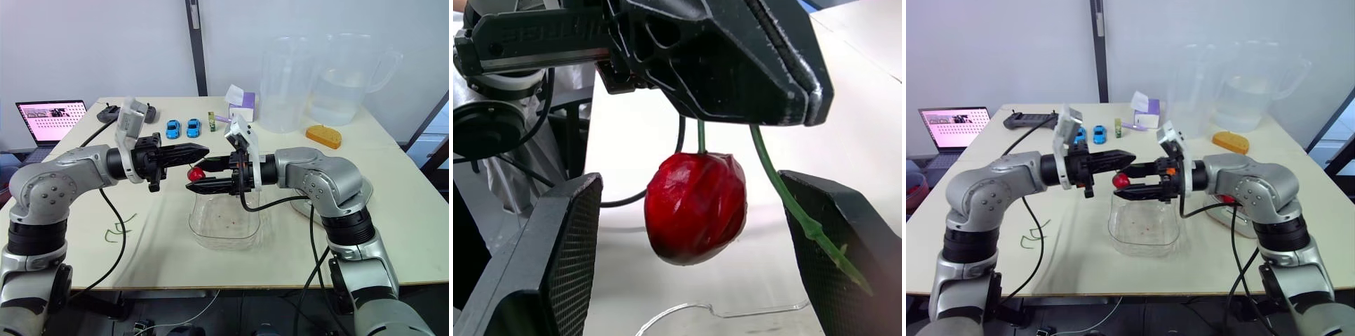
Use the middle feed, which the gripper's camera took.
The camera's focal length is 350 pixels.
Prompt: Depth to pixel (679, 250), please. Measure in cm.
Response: 8.5cm.

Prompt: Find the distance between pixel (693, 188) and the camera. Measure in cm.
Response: 8.4cm.

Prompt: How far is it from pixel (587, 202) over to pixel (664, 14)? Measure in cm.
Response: 4.9cm.

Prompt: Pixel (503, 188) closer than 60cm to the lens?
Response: Nope.

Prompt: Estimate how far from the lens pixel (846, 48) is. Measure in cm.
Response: 50.1cm.

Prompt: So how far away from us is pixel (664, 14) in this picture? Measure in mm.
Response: 68mm.

